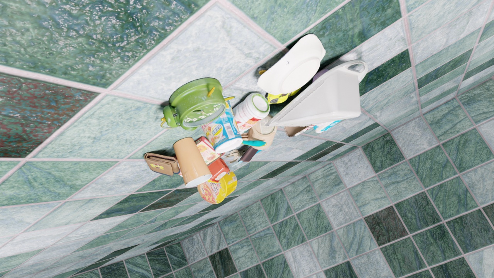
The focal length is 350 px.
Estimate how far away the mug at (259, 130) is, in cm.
107.8
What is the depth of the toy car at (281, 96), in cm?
93.9
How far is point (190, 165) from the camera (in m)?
0.934
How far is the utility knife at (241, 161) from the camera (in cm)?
135.1
